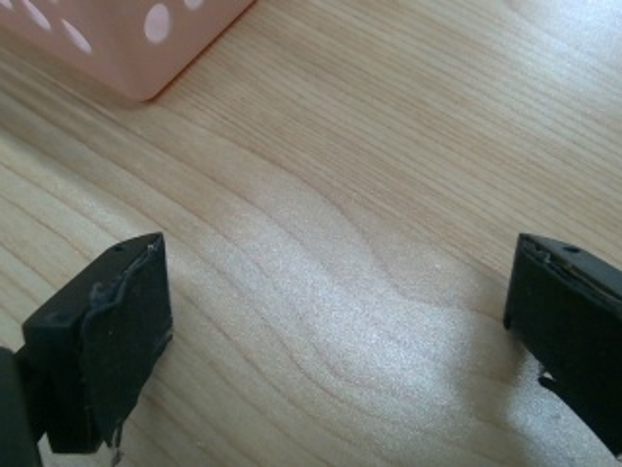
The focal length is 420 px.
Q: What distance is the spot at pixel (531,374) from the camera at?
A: 0.099 m
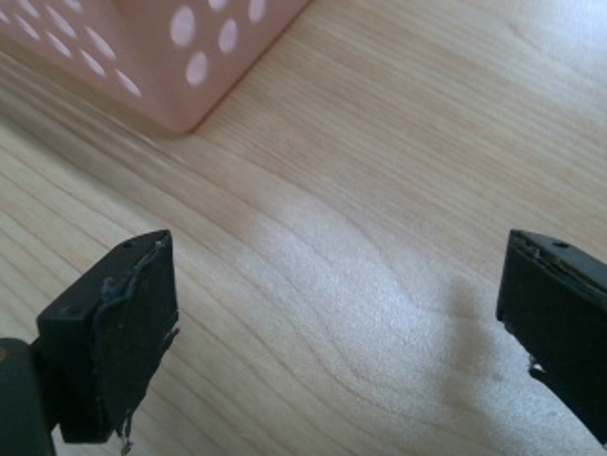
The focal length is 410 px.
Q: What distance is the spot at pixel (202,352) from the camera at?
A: 0.114 m
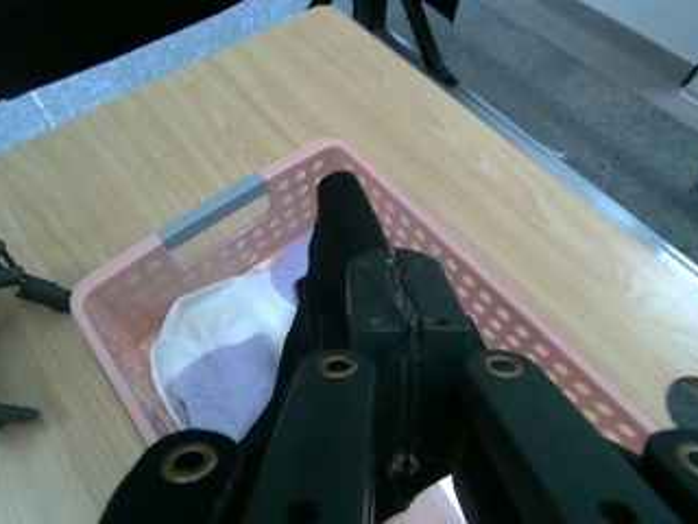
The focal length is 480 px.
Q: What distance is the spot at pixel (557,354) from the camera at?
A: 0.273 m
